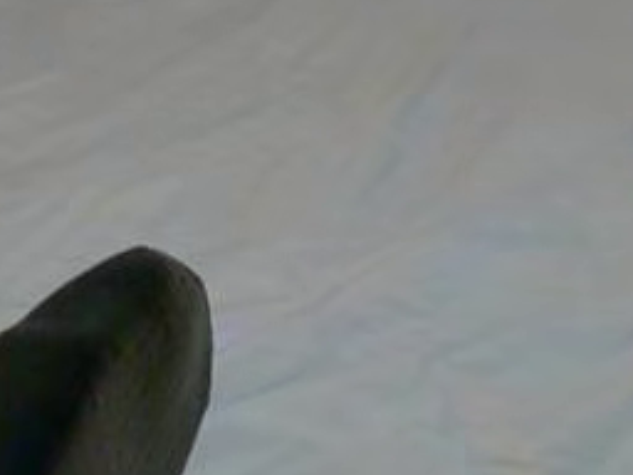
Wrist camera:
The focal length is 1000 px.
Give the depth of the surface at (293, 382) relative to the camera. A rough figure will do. About 385 mm.
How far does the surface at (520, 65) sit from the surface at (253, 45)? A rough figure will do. About 208 mm.
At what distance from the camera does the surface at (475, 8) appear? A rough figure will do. About 733 mm.
